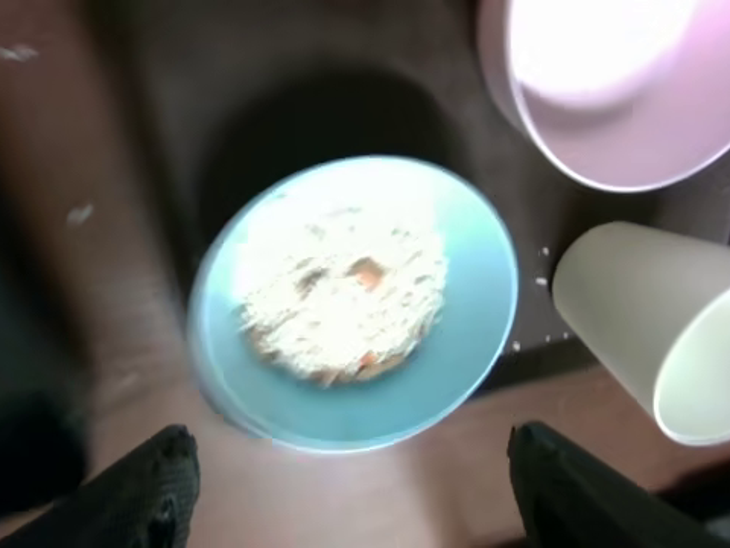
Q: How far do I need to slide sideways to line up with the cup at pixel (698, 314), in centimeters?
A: 11.7 to the right
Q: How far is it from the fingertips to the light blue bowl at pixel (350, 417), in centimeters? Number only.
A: 11.5
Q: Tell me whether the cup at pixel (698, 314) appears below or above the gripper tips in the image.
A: above
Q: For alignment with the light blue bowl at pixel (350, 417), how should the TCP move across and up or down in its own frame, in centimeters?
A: 0.1 to the right, 7.3 down
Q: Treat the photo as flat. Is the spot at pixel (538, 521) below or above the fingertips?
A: below
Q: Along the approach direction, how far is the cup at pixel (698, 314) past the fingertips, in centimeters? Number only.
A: 7.0
